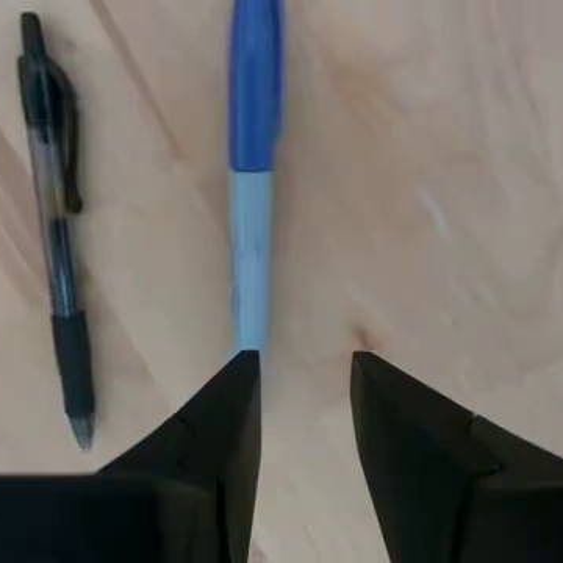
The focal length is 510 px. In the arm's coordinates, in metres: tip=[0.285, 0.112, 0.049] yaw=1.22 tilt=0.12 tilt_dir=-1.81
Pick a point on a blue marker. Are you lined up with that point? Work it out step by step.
Blue marker: at (257, 25)
Where the gripper would land: (309, 273)
Gap right in the picture ≈ -0.016 m
Gap up in the picture ≈ 0.072 m
Picture right, in the arm's axes = (cos(yaw), sin(yaw)) = (cos(1.22), sin(1.22)) = (0.344, 0.939)
Picture up, in the arm's axes = (-sin(yaw), cos(yaw)) = (-0.939, 0.344)
Move = gap right * picture right + gap up * picture up = -0.016 * (0.344, 0.939) + 0.072 * (-0.939, 0.344) = (-0.073, 0.010) m
New position = tip + move = (0.285, 0.112) + (-0.073, 0.010) = (0.212, 0.122) m
Length of the move = sqrt((-0.073)^2 + 0.010^2) = 0.074 m
Lined up (within 0.02 m)? 0.074 >= 0.02, so no
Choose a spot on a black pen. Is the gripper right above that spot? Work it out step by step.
Black pen: at (49, 103)
Where the gripper would land: (309, 273)
Gap right in the picture ≈ -0.076 m
Gap up in the picture ≈ 0.052 m
Picture right, in the arm's axes = (cos(yaw), sin(yaw)) = (cos(1.22), sin(1.22)) = (0.344, 0.939)
Picture up, in the arm's axes = (-sin(yaw), cos(yaw)) = (-0.939, 0.344)
Move = gap right * picture right + gap up * picture up = -0.076 * (0.344, 0.939) + 0.052 * (-0.939, 0.344) = (-0.075, -0.053) m
New position = tip + move = (0.285, 0.112) + (-0.075, -0.053) = (0.210, 0.059) m
Length of the move = sqrt((-0.075)^2 + (-0.053)^2) = 0.092 m
Lined up (within 0.02 m)? 0.092 >= 0.02, so no
